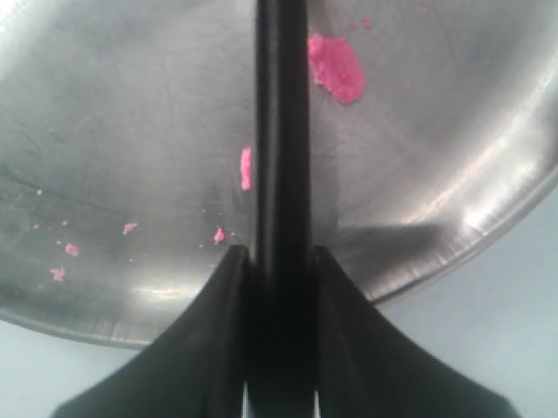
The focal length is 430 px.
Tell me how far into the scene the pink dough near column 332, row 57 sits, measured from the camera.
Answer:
5.0 in
